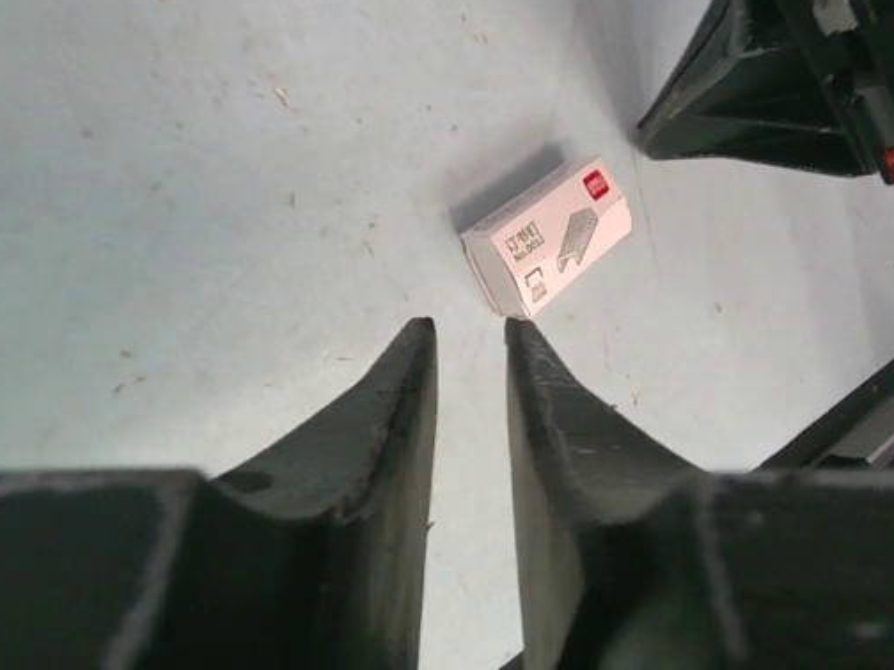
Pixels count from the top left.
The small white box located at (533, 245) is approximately 3.1 cm in width.
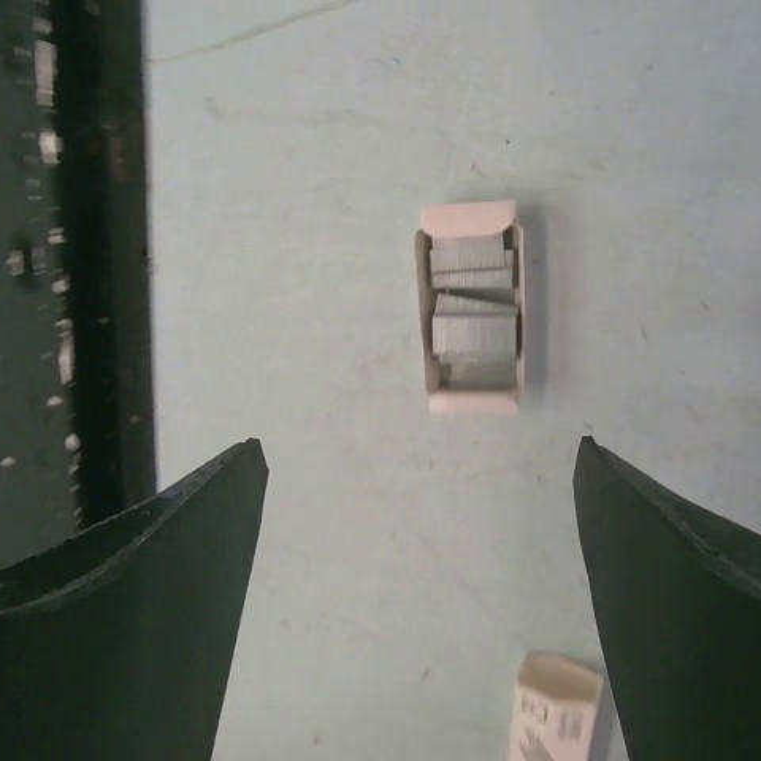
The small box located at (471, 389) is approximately 3.4 cm in width.
